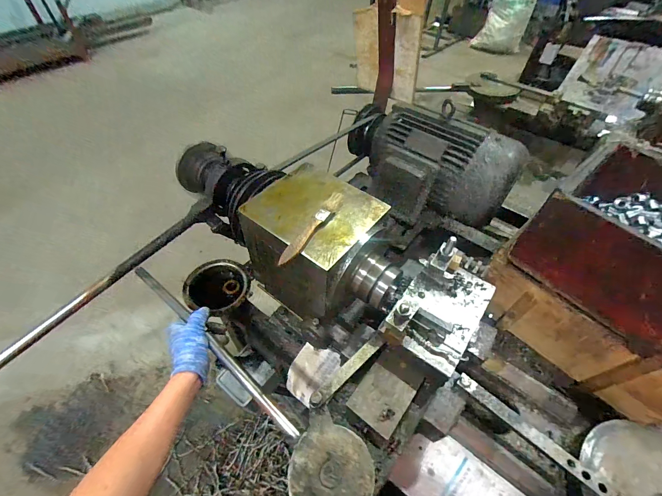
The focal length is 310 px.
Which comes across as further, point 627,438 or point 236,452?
point 236,452

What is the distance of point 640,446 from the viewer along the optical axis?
0.393 metres

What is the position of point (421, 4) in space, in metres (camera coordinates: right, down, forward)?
(0.197, -0.526, 0.667)

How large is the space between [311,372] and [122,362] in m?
1.031

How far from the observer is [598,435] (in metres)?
0.420

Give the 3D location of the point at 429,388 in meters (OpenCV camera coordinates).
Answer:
(0.142, 0.202, 0.443)

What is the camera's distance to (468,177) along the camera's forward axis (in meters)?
0.600

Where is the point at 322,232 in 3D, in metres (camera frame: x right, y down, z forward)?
(-0.012, -0.021, 0.428)

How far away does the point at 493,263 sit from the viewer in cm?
59.1

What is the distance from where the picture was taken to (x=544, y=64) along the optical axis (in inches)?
86.59

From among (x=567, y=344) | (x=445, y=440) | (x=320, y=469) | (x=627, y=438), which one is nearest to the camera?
(x=320, y=469)

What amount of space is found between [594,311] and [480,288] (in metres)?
0.187

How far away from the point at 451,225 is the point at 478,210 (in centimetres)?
25.3

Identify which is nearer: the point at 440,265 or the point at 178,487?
the point at 440,265

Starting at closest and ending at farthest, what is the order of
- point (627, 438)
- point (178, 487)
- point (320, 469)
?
point (320, 469)
point (627, 438)
point (178, 487)

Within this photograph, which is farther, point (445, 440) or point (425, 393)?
point (445, 440)

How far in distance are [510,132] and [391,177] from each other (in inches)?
30.72

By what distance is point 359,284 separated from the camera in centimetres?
44.6

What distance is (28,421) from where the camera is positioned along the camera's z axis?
1035 mm

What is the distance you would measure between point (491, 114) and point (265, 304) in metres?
1.101

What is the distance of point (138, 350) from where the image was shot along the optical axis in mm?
1233

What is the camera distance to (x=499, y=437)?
45.0 centimetres

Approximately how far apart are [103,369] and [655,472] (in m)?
1.683
